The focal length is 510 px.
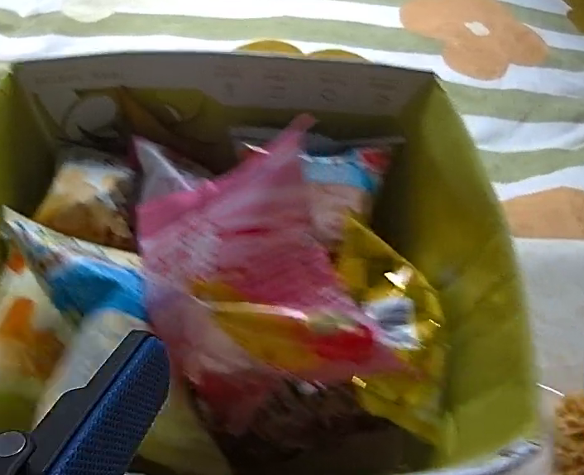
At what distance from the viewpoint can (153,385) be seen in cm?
10.7

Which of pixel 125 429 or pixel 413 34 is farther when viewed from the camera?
pixel 413 34

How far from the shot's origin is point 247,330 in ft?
0.654

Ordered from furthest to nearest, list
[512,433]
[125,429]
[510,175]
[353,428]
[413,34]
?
[413,34], [510,175], [353,428], [512,433], [125,429]

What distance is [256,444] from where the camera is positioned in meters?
0.237

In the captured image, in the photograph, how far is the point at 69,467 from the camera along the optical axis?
0.241 feet

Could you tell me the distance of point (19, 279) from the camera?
0.803ft

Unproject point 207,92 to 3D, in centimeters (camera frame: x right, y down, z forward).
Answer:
(-5.5, -8.9, 30.8)

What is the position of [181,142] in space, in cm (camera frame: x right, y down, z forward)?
(-7.5, -6.2, 33.6)

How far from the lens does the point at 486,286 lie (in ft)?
0.783

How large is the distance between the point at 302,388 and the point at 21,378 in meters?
0.140

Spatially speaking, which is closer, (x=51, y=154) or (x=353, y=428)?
(x=353, y=428)

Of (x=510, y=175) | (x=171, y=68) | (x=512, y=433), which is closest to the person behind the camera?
(x=512, y=433)

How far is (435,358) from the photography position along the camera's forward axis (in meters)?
0.242

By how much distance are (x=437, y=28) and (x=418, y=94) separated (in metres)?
0.583

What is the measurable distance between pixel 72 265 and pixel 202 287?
58 millimetres

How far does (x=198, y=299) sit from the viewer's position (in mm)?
202

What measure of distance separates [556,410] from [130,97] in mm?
345

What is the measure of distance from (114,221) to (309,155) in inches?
4.74

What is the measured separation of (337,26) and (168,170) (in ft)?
1.945

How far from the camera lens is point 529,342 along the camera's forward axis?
0.203 metres

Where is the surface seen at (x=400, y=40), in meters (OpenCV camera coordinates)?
(0.170, -0.319, 0.771)

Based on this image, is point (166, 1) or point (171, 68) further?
point (166, 1)
